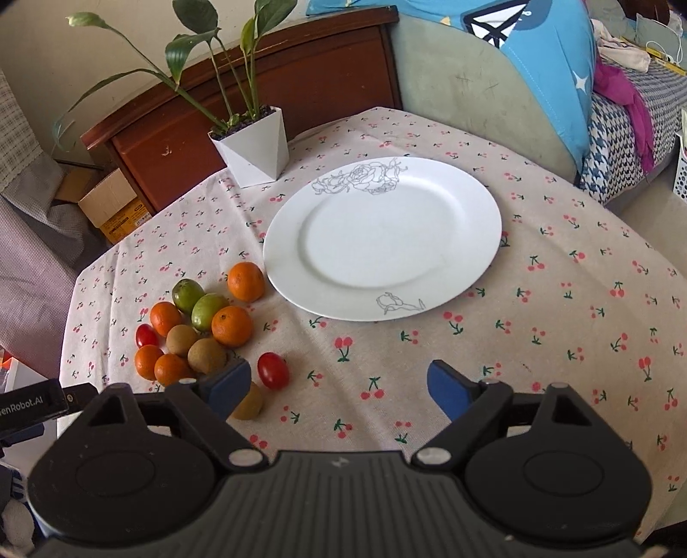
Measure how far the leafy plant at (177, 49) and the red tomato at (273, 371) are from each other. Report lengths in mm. 238
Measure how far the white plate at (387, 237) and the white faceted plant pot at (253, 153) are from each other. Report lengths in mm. 201
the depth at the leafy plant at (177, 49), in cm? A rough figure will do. 16
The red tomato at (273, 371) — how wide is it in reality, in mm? 19
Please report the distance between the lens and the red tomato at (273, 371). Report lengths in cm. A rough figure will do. 19
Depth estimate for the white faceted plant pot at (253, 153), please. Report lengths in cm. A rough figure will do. 34
